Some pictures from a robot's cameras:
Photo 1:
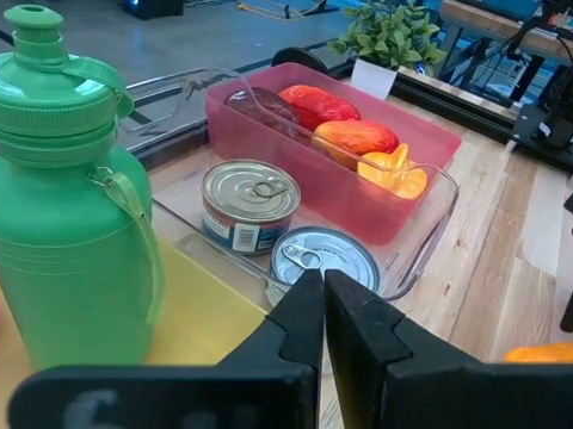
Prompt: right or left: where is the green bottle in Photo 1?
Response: left

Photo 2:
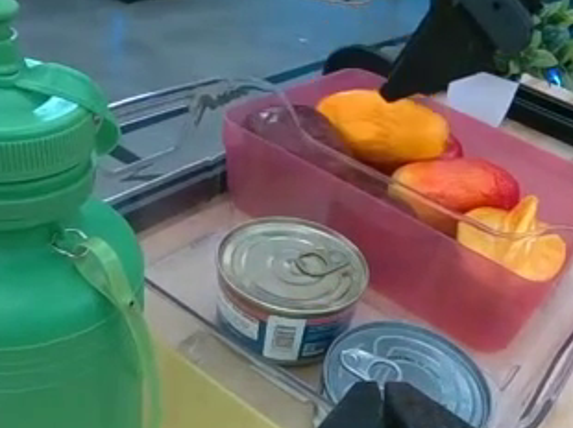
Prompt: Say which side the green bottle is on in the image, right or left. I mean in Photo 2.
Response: left

